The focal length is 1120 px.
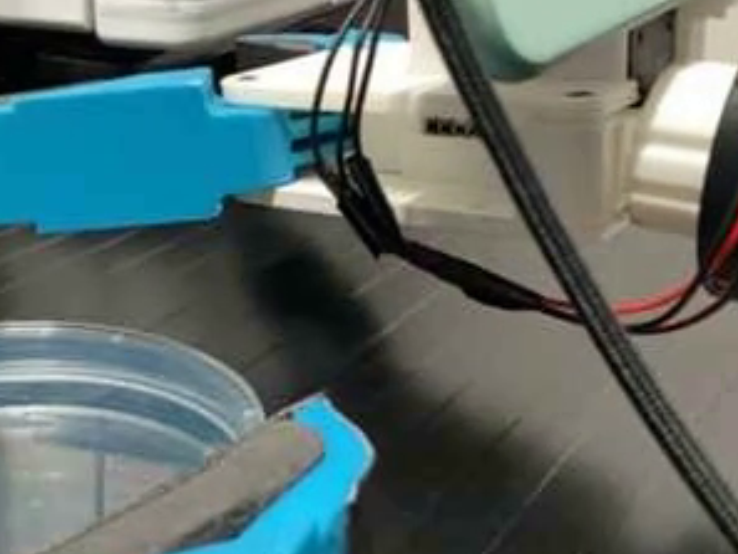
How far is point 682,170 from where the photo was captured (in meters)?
0.22

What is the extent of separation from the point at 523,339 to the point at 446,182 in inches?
3.15

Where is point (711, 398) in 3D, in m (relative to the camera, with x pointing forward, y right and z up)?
(0.281, 0.085, -0.030)

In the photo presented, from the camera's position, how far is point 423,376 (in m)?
0.28

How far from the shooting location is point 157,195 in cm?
23.2

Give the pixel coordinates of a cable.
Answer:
(597, 336)

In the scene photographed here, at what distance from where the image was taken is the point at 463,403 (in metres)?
0.27

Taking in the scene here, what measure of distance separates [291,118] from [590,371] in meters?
0.11

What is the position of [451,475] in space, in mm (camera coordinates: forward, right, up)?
(240, 18, -43)

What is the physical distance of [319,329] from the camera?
0.30 m

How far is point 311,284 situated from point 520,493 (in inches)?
4.29

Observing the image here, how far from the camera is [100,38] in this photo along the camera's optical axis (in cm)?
40.0

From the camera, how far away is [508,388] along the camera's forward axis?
27.8 centimetres

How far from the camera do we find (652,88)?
0.740 feet
